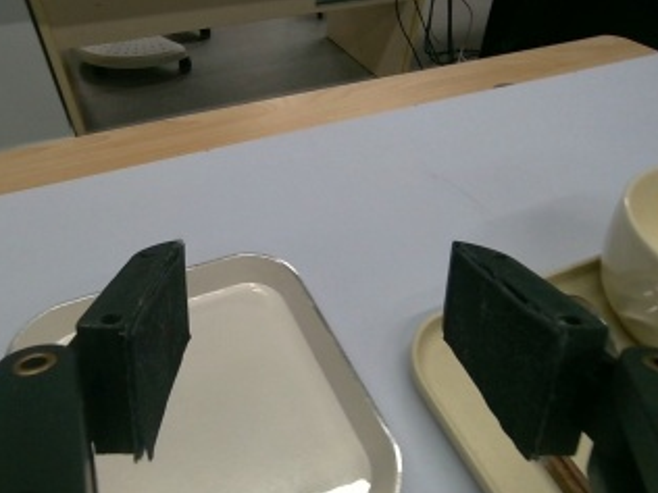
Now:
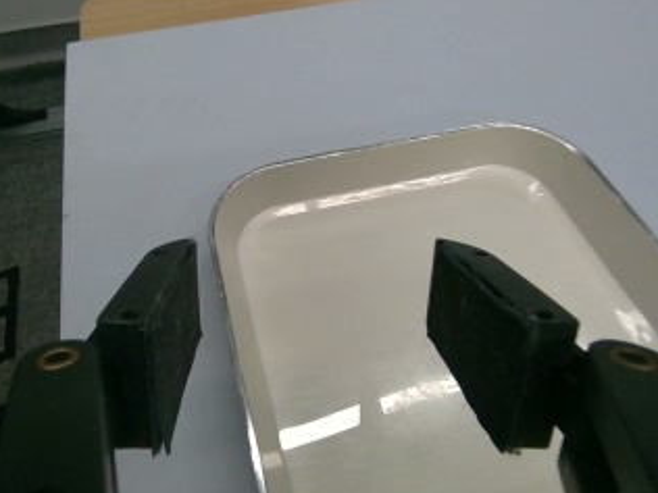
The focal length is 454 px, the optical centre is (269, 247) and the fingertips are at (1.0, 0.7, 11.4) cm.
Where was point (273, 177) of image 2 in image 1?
[65, 313]
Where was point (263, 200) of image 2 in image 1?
[56, 332]
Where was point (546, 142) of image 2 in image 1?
[274, 264]
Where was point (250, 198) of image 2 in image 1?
[44, 332]
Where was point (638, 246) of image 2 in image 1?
[326, 341]
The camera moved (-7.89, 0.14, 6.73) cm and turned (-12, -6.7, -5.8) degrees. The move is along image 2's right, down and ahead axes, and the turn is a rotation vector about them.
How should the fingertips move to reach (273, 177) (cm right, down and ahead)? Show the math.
Same point in image 1: (65, 313)
Lens distortion: small
With the camera's turn undone = (65, 313) rotated by (12, 6.7, 5.8) degrees = (126, 199)
Parallax in x = 126 − 273 = -147 px
Pixels from centre = 126 − 269 = -143 px
Depth = (focal length × move right − pixels from centre × move ahead) ÷ parallax = (454 × (-7.89) − (-143) × 6.73) ÷ (-147) = (-3582.06 − (-962.39)) ÷ (-147) = -2619.67 ÷ (-147) = 17.8 cm
Right of the camera = (x − centre x) × depth ÷ focal length = (273 − 269) × 17.8 ÷ 454 = 0.2 cm
Down from the camera = (y − centre y) × depth ÷ focal length = (177 − 247) × 17.8 ÷ 454 = -2.7 cm
Offset = (right, down, depth) − fingertips = (0.2, -2.7, 17.8) − (1.0, 0.7, 11.4) = (-0.8, -3.4, 6.4) cm
Would the fingertips close on that exact spot? no
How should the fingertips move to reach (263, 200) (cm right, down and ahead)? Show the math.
Same point in image 1: (56, 332)
Lens distortion: small
With the camera's turn undone = (56, 332) rotated by (12, 6.7, 5.8) degrees = (118, 216)
Parallax in x = 118 − 263 = -145 px
Pixels from centre = 118 − 269 = -151 px
Depth = (focal length × move right − pixels from centre × move ahead) ÷ parallax = (454 × (-7.89) − (-151) × 6.73) ÷ (-145) = (-3582.06 − (-1016.23)) ÷ (-145) = -2565.83 ÷ (-145) = 17.7 cm
Right of the camera = (x − centre x) × depth ÷ focal length = (263 − 269) × 17.7 ÷ 454 = -0.2 cm
Down from the camera = (y − centre y) × depth ÷ focal length = (200 − 247) × 17.7 ÷ 454 = -1.8 cm
Offset = (right, down, depth) − fingertips = (-0.2, -1.8, 17.7) − (1.0, 0.7, 11.4) = (-1.2, -2.5, 6.3) cm
Would the fingertips close on that exact spot? no
